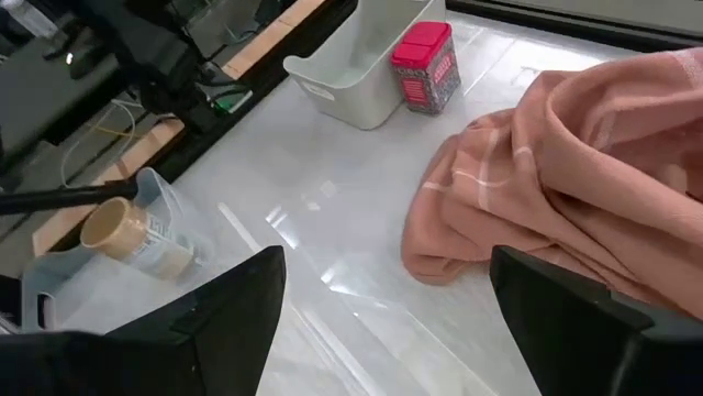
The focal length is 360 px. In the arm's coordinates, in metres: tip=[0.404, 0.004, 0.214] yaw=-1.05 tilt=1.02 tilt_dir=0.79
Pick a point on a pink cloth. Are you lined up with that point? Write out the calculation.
Pink cloth: at (565, 180)
Spot straight below the gripper: (483, 371)
Gap right in the picture ~ 0.081 m
Gap up in the picture ~ 0.095 m
Picture right, in the arm's axes = (cos(yaw), sin(yaw)) = (cos(-1.05), sin(-1.05)) = (0.498, -0.867)
Picture up, in the arm's axes = (-sin(yaw), cos(yaw)) = (0.867, 0.498)
Move = gap right * picture right + gap up * picture up = 0.081 * (0.498, -0.867) + 0.095 * (0.867, 0.498) = (0.123, -0.023) m
Target = tip + move = (0.404, 0.004) + (0.123, -0.023) = (0.527, -0.019) m
Length of the move = sqrt(0.123**2 + (-0.023)**2) = 0.125 m
Lined up (within 0.02 m)? 0.125 >= 0.02, so no
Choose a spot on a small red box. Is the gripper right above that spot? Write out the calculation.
Small red box: at (423, 59)
Spot straight below the gripper: (483, 371)
Gap right in the picture ~ 0.003 m
Gap up in the picture ~ 0.278 m
Picture right, in the arm's axes = (cos(yaw), sin(yaw)) = (cos(-1.05), sin(-1.05)) = (0.498, -0.867)
Picture up, in the arm's axes = (-sin(yaw), cos(yaw)) = (0.867, 0.498)
Move = gap right * picture right + gap up * picture up = 0.003 * (0.498, -0.867) + 0.278 * (0.867, 0.498) = (0.243, 0.136) m
Target = tip + move = (0.404, 0.004) + (0.243, 0.136) = (0.647, 0.140) m
Length of the move = sqrt(0.243**2 + 0.136**2) = 0.278 m
Lined up (within 0.02 m)? 0.278 >= 0.02, so no
